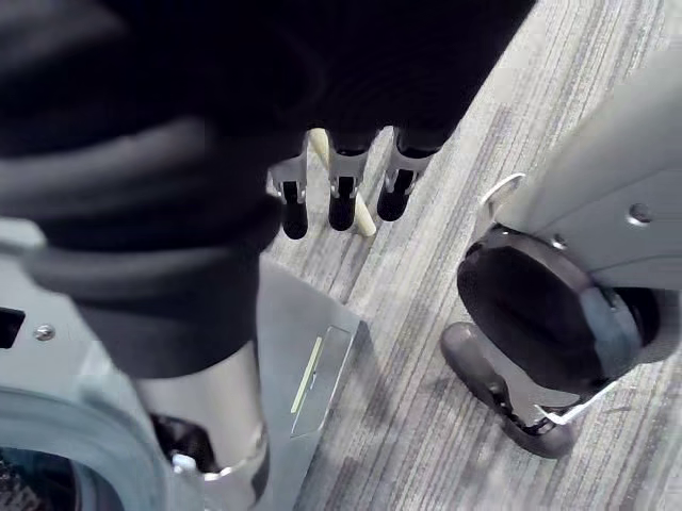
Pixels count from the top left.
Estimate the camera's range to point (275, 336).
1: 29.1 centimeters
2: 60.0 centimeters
1
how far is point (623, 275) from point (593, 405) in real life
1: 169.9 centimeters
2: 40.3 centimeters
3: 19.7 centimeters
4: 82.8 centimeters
2
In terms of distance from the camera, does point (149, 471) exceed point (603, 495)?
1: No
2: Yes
1
